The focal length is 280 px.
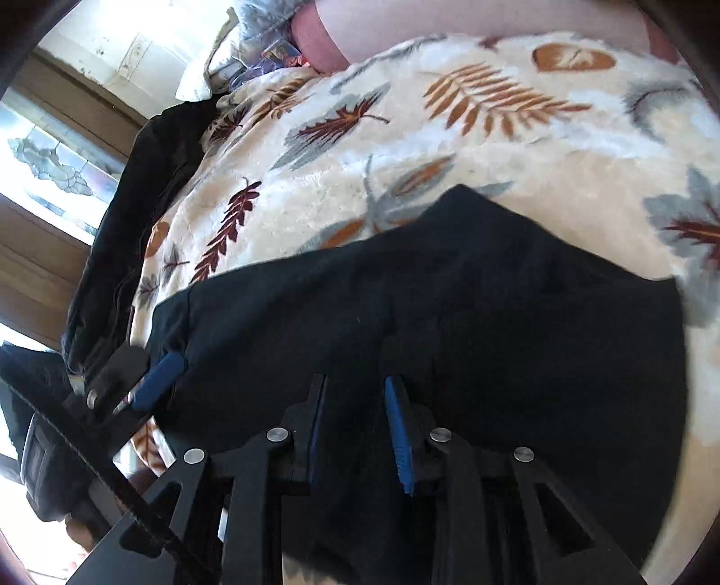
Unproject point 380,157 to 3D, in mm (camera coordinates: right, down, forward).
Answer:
(21, -126, 203)

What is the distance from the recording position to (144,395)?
15.5 cm

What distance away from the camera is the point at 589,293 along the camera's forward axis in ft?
0.299

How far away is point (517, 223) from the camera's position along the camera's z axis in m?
0.114

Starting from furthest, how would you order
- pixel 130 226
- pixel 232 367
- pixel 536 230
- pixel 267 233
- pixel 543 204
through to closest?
pixel 130 226
pixel 267 233
pixel 232 367
pixel 543 204
pixel 536 230

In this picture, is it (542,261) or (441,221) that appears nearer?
(542,261)

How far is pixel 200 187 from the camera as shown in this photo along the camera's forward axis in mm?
316

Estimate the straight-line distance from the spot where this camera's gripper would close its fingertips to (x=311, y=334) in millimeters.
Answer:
41

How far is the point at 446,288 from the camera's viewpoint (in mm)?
126

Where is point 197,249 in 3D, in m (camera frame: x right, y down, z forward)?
(-0.195, -0.075, 0.297)

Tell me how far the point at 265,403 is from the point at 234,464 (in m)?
0.087

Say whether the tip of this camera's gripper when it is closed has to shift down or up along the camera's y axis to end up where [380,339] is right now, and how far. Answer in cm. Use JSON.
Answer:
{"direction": "up", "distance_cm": 2.2}

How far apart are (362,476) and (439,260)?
11.2 cm

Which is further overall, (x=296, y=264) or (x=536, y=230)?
(x=296, y=264)

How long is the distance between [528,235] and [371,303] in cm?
8.7

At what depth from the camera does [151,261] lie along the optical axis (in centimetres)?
36.5

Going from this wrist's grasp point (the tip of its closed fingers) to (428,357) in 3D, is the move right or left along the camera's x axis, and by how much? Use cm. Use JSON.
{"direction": "right", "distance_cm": 3.1}

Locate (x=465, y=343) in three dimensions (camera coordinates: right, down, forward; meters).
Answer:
(0.047, 0.014, 0.111)

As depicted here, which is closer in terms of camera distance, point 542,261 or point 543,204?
point 542,261

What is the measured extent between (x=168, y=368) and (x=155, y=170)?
482 mm

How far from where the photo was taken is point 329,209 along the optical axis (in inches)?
8.20

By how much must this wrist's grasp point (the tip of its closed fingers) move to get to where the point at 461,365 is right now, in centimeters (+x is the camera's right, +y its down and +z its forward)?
(4.3, -1.3, -2.0)

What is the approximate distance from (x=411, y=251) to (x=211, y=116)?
72.5 cm

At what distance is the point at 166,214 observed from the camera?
39.7cm

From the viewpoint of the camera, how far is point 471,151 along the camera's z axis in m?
0.164

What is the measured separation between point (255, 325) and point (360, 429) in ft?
0.307

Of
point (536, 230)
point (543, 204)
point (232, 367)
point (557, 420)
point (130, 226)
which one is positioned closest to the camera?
point (557, 420)
